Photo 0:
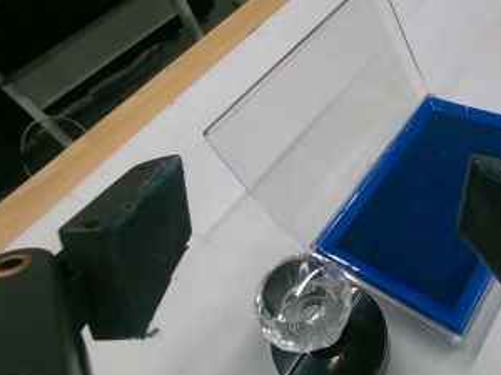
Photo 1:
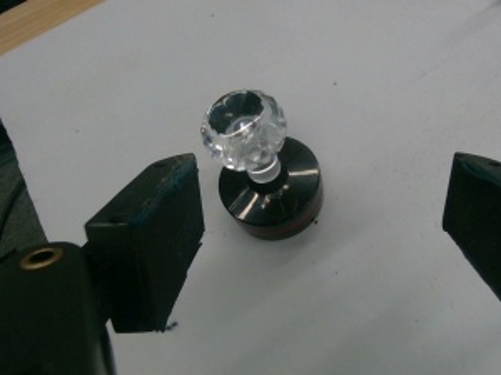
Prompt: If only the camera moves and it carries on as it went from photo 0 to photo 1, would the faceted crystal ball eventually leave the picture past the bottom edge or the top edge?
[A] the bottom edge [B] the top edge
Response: [B] the top edge

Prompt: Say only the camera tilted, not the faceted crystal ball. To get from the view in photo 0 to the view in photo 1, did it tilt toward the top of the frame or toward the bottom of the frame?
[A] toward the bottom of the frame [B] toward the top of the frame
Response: [A] toward the bottom of the frame

